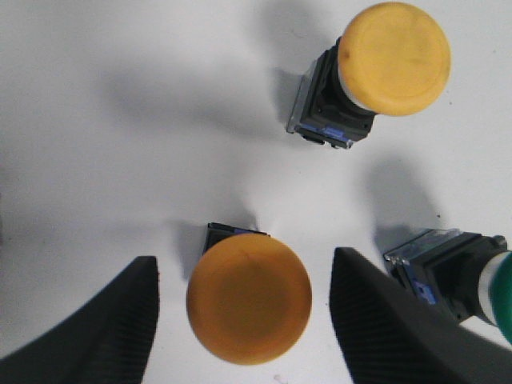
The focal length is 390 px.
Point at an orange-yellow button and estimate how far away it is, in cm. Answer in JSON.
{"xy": [248, 297], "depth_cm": 12.0}
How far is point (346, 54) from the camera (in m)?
0.137
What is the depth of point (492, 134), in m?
0.223
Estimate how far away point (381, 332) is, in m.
0.086
